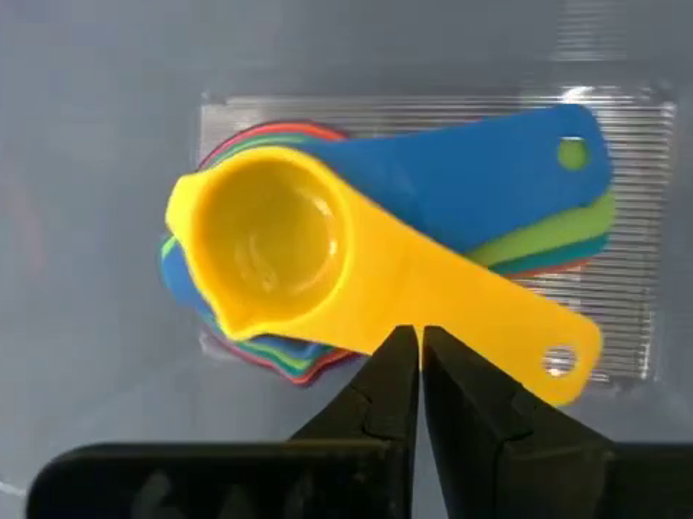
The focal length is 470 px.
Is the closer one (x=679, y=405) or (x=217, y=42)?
(x=679, y=405)

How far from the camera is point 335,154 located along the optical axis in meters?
0.13

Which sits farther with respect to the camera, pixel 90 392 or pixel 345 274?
pixel 90 392

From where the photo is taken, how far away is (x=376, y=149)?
0.13m

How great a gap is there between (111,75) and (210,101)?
0.179 ft

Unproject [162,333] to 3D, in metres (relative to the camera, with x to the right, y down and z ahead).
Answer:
(-0.092, 0.038, 0.241)

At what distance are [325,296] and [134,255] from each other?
146 mm

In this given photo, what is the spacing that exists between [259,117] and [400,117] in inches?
2.60

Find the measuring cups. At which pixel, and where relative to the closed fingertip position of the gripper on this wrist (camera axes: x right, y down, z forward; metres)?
(273,245), offset (-0.040, -0.024, 0.040)

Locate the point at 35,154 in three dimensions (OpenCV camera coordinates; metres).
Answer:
(-0.160, -0.054, 0.251)

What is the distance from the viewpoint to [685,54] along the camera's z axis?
0.17m

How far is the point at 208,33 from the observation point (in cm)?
22.2

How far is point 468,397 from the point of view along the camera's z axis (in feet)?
0.23

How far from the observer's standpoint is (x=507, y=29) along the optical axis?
190 millimetres

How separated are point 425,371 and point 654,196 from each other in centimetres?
14.9

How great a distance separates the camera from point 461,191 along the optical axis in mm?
126

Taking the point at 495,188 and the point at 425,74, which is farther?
the point at 425,74

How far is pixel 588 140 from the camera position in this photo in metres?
0.12
